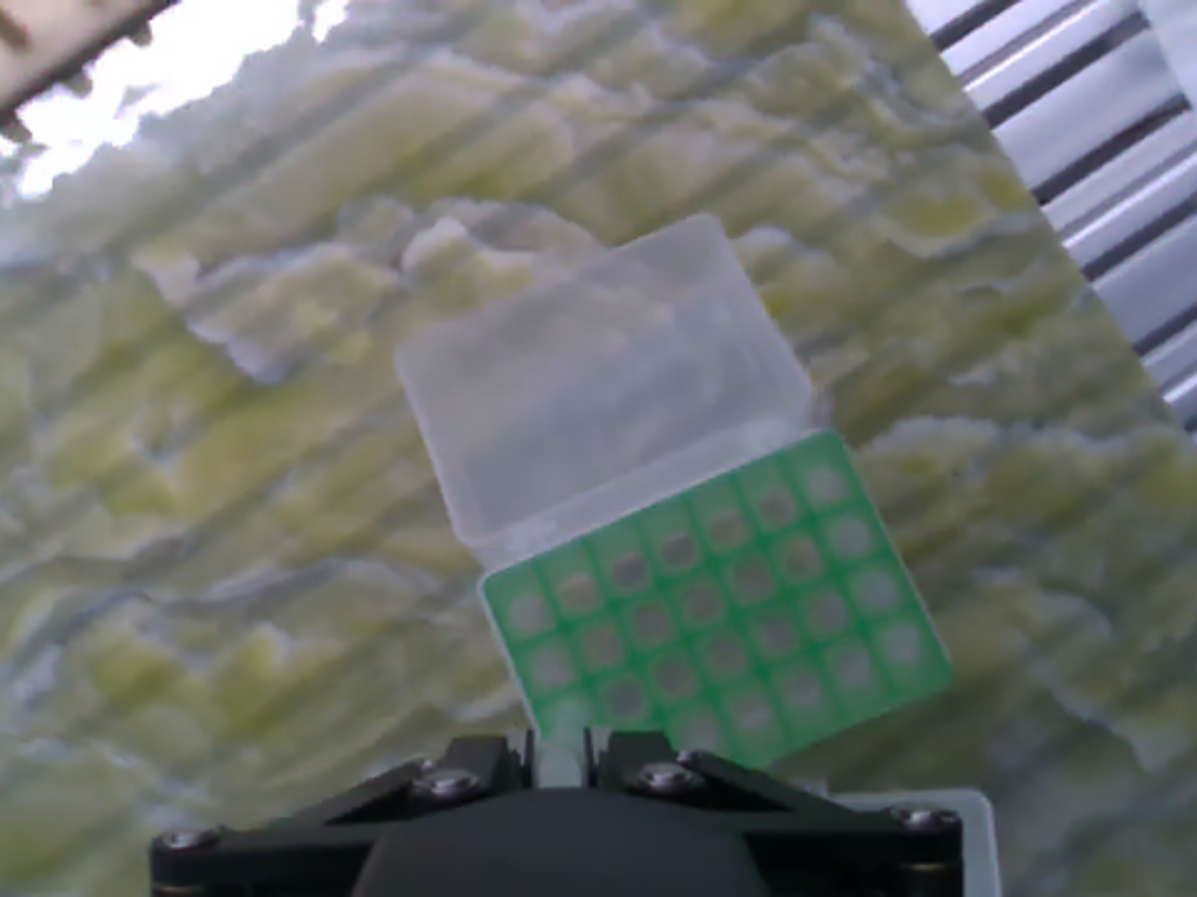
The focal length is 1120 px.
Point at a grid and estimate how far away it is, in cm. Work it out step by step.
Location: (716, 624)
Opposite edges: (532, 711), (896, 554)
Apparent size = √((896 - 532)² + (711 - 554)²) = 396 px
Actual size ≈ 12.2 cm
Distance = focal length · actual size / apparent size = 1120 · 12.2 / 396 = 34.5 cm
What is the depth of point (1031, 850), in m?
0.481
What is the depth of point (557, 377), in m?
0.478
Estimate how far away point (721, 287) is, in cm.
48.0
